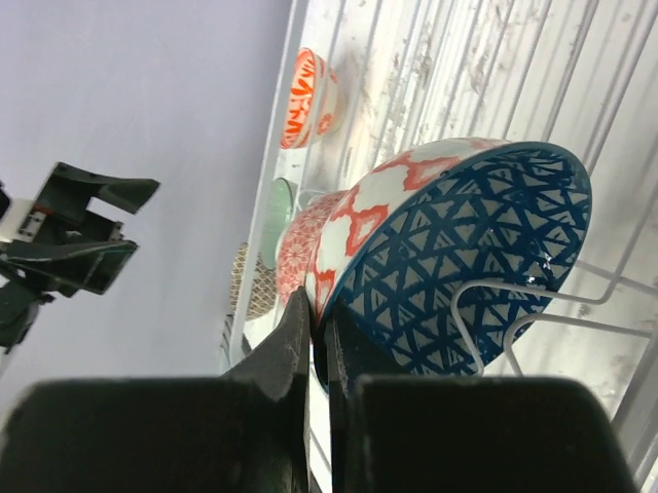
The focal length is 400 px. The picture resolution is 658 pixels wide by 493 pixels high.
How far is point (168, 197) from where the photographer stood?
77.3 cm

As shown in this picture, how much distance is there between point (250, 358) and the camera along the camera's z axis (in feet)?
0.29

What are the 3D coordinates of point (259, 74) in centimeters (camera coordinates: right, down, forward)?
(-13.1, -33.5, 77.5)

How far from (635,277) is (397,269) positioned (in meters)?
0.12

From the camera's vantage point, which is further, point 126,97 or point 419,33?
point 126,97

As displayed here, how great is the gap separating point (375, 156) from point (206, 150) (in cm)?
47.8

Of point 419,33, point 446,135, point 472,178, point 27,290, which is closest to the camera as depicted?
point 472,178

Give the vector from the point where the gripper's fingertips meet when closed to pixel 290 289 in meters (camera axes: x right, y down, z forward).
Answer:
(-0.020, 0.004, 0.095)

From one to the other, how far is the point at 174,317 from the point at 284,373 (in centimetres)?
84.1

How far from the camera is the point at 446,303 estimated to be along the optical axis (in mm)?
188

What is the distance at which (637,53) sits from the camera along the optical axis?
0.20m

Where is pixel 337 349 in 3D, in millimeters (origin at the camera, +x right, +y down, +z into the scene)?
(2, 24, 93)

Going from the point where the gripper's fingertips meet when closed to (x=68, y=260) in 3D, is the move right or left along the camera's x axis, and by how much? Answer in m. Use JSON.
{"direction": "left", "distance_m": 0.260}

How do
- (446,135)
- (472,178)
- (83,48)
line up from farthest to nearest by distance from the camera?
(83,48)
(446,135)
(472,178)

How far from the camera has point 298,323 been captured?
0.365 ft

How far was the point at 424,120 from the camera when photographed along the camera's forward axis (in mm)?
341

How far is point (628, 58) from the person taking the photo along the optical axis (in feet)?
0.66

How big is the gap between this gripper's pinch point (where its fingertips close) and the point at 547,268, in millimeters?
104

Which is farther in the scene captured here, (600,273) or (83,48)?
(83,48)

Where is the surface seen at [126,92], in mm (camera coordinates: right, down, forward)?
(-348, -269, 693)

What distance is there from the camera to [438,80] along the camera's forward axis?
33.0 cm

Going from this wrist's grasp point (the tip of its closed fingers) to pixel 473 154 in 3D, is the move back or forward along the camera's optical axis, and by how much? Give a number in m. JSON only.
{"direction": "back", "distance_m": 0.036}

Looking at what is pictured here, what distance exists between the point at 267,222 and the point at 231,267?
1.208ft

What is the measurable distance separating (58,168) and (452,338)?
18.76 inches

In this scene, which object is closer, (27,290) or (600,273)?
(600,273)

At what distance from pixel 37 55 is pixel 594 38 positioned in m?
0.76

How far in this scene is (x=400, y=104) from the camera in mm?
375
